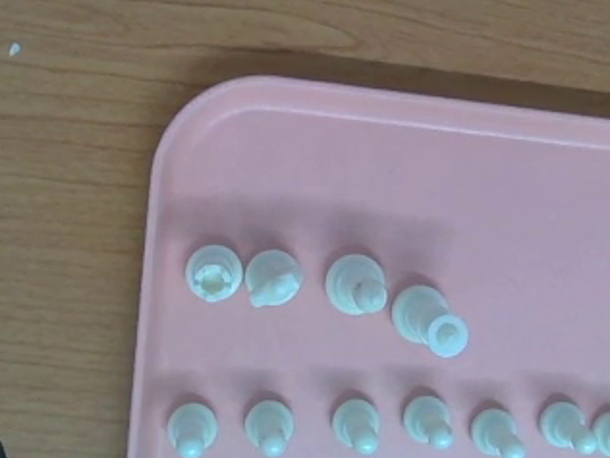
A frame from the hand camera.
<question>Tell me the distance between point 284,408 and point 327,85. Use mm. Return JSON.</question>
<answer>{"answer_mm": 105}</answer>
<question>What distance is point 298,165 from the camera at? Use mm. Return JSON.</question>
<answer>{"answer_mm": 247}</answer>
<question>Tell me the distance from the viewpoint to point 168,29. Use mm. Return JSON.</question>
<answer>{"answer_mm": 242}</answer>
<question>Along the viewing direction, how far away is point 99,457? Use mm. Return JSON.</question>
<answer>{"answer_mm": 250}</answer>
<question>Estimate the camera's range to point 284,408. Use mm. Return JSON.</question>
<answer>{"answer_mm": 249}</answer>
